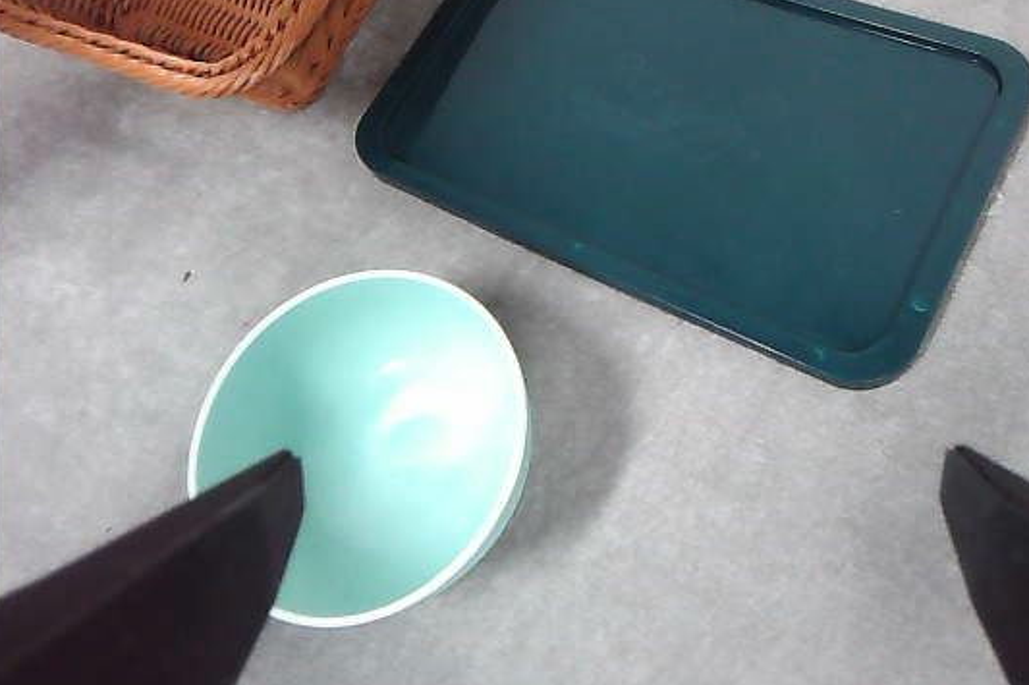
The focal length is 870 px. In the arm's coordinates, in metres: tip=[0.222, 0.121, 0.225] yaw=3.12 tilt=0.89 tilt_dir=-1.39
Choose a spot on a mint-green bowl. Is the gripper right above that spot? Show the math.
Mint-green bowl: pixel (354, 444)
Spot straight below the gripper: (757, 633)
Offset right in the picture ~ -0.152 m
Offset up in the picture ~ 0.069 m
Picture right, in the arm's axes = (cos(yaw), sin(yaw)) = (cos(3.12), sin(3.12)) = (-1.000, 0.022)
Picture up, in the arm's axes = (-sin(yaw), cos(yaw)) = (-0.022, -1.000)
Move = offset right * picture right + offset up * picture up = -0.152 * (-1.000, 0.022) + 0.069 * (-0.022, -1.000) = (0.150, -0.072) m
New position = tip + move = (0.222, 0.121) + (0.150, -0.072) = (0.372, 0.049) m
Distance to move = sqrt(0.150**2 + (-0.072)**2) = 0.166 m
Lined up (within 0.02 m)? 0.166 >= 0.02, so no
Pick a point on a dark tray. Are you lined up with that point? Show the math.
Dark tray: pixel (703, 136)
Spot straight below the gripper: (757, 633)
Offset right in the picture ~ -0.009 m
Offset up in the picture ~ 0.197 m
Picture right, in the arm's axes = (cos(yaw), sin(yaw)) = (cos(3.12), sin(3.12)) = (-1.000, 0.022)
Picture up, in the arm's axes = (-sin(yaw), cos(yaw)) = (-0.022, -1.000)
Move = offset right * picture right + offset up * picture up = -0.009 * (-1.000, 0.022) + 0.197 * (-0.022, -1.000) = (0.005, -0.197) m
New position = tip + move = (0.222, 0.121) + (0.005, -0.197) = (0.227, -0.076) m
Distance to move = sqrt(0.005**2 + (-0.197)**2) = 0.197 m
Lined up (within 0.02 m)? 0.197 >= 0.02, so no
